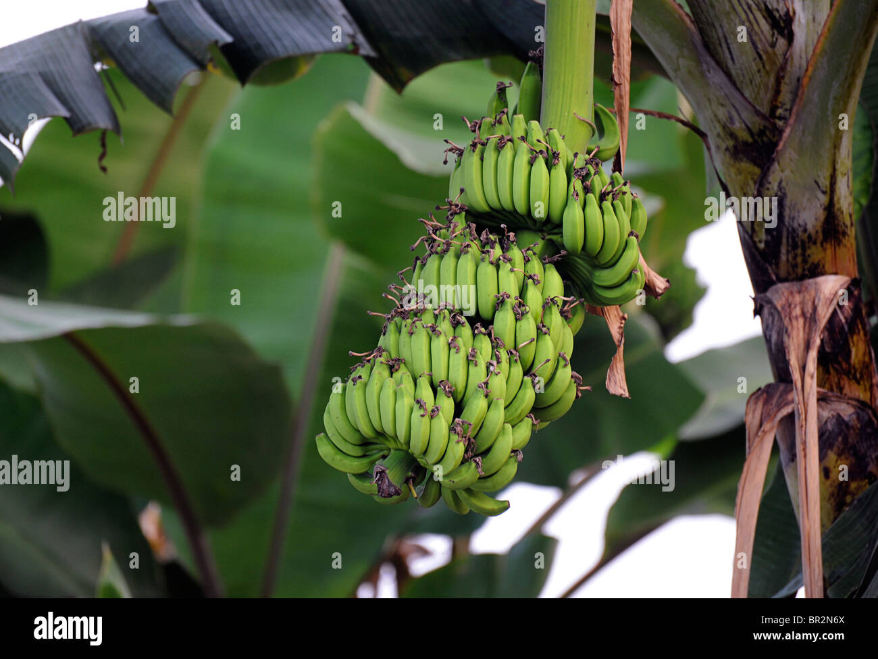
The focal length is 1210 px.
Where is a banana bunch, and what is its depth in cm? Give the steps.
Pixel: (458, 373)
Edges: (382, 502), (537, 242)
Span in the image = √((537 − 382)² + (502 − 242)²) = 303 px
Physical span ≈ 43.5 cm
Depth = focal length × physical span ÷ span in the image = 1210 × 43.5 ÷ 303 = 173.7 cm
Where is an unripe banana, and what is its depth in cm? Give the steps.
Pixel: (521, 180)
Edges: (521, 142), (521, 214)
Span in the image = 214 − 142 = 72 px
Physical span ≈ 10.6 cm
Depth = focal length × physical span ÷ span in the image = 1210 × 10.6 ÷ 72 = 178.1 cm
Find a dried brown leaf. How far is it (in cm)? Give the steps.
Pixel: (799, 351)
Edges: (799, 283), (813, 596)
Span in the image = √((813 − 799)² + (596 − 283)²) = 313 px
Physical span ≈ 51.7 cm
Depth = focal length × physical span ÷ span in the image = 1210 × 51.7 ÷ 313 = 199.9 cm
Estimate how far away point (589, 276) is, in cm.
184.7
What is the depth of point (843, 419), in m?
2.024
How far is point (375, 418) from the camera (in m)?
1.699
